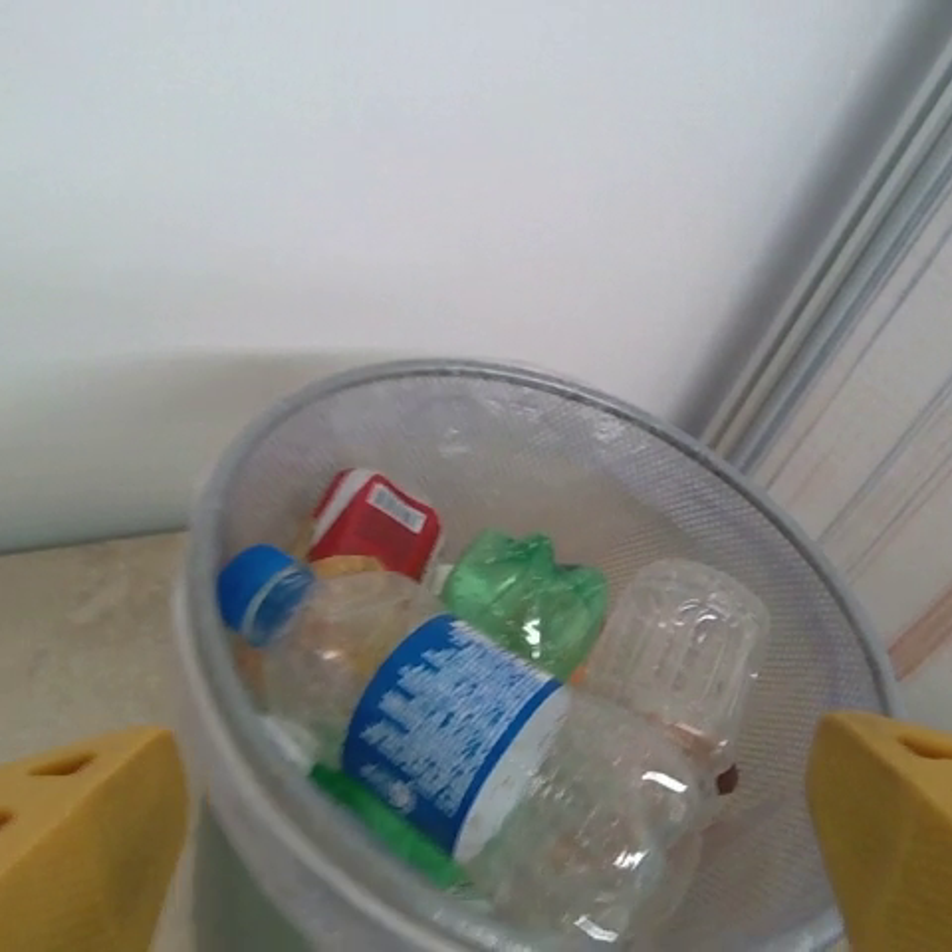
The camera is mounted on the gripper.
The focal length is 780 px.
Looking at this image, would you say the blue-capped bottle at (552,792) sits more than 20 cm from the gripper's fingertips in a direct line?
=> No.
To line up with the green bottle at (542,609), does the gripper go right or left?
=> Right.
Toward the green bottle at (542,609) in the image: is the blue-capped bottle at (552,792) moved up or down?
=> Up.
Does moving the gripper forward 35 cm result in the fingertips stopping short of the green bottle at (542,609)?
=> No.
